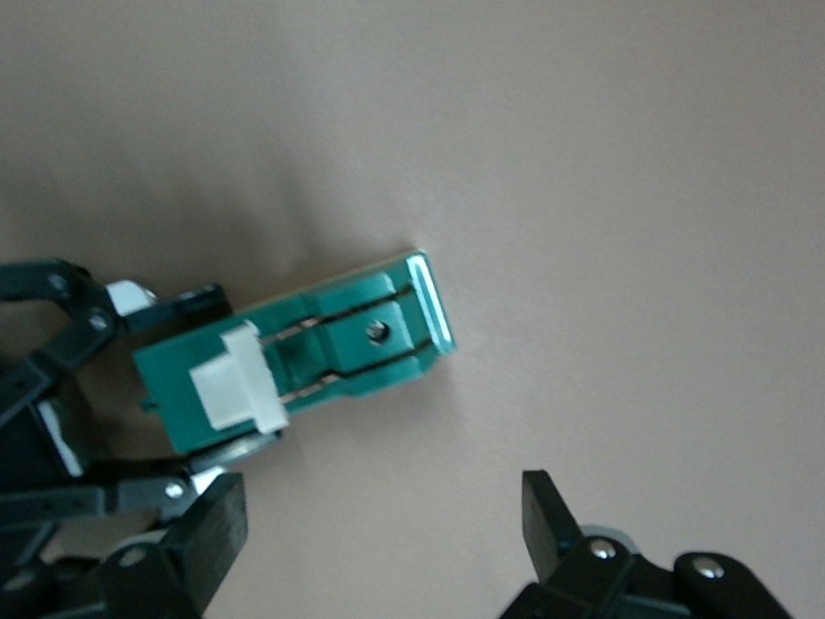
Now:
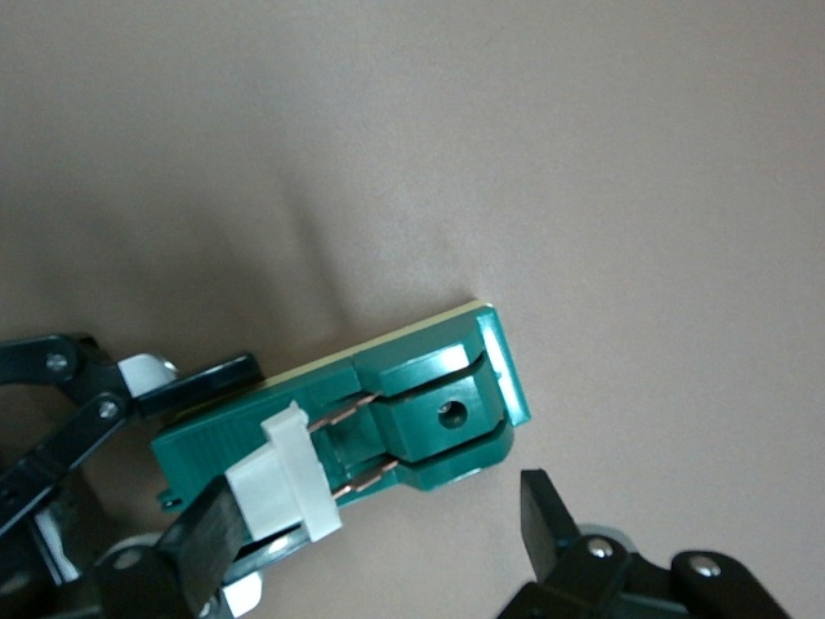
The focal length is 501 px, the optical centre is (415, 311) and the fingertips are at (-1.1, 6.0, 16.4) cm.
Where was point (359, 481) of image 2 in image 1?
[303, 389]
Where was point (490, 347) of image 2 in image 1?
[419, 285]
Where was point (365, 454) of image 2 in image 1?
[311, 369]
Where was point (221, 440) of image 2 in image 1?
[191, 353]
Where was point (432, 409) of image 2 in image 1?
[362, 329]
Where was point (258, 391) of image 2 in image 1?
[226, 319]
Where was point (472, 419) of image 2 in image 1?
[396, 338]
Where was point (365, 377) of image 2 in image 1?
[310, 304]
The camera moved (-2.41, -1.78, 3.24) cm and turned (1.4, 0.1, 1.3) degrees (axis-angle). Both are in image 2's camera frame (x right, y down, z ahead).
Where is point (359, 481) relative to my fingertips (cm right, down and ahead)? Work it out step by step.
In image 1: (303, 389)
Lens distortion: small
With the camera's turn undone = (303, 389) rotated by (-1.4, -0.1, -1.3) degrees = (304, 404)
Parallax in y = 404 - 481 = -77 px
Pixels from centre = 404 - 311 = 93 px
Depth = (focal length * move down - pixels from centre * move ahead) / parallax = (501 * (-1.78) - 93 * 3.24) / (-77) = (-891.78 - 301.32) / (-77) = -1193.1 / (-77) = 15.5 cm
Right of the camera = (x - centre x) * depth / focal length = (359 - 415) * 15.5 / 501 = -1.7 cm
Down from the camera = (y - centre y) * depth / focal length = (481 - 311) * 15.5 / 501 = 5.3 cm
From the fingertips = (right, down, depth) - fingertips = (-1.7, 5.3, 15.5) - (-1.1, 6.0, 16.4) = (-0.6, -0.7, -0.9) cm
Would closing now pinch that exact spot? yes
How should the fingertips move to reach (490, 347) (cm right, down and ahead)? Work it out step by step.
In image 1: (419, 285)
Lens distortion: small
With the camera's turn undone = (419, 285) rotated by (-1.4, -0.1, -1.3) degrees = (418, 297)
Parallax in x = 418 - 490 = -72 px
Pixels from centre = 418 - 415 = 3 px
Depth = (focal length * move right - pixels from centre * move ahead) / parallax = (501 * (-2.41) - 3 * 3.24) / (-72) = (-1207.41 - 9.72) / (-72) = -1217.13 / (-72) = 16.9 cm
Right of the camera = (x - centre x) * depth / focal length = (490 - 415) * 16.9 / 501 = 2.5 cm
Down from the camera = (y - centre y) * depth / focal length = (347 - 311) * 16.9 / 501 = 1.2 cm
From the fingertips = (right, down, depth) - fingertips = (2.5, 1.2, 16.9) - (-1.1, 6.0, 16.4) = (3.6, -4.8, 0.5) cm
Would closing now pinch that exact spot? no
